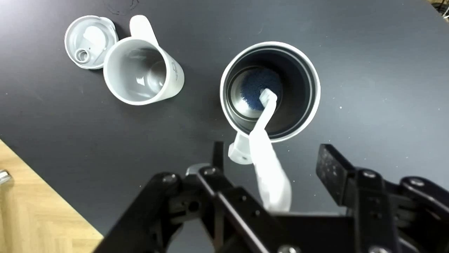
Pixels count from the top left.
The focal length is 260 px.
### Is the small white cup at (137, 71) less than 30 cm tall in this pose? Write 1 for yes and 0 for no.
1

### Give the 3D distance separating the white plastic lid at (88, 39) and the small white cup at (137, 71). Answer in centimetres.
11.2

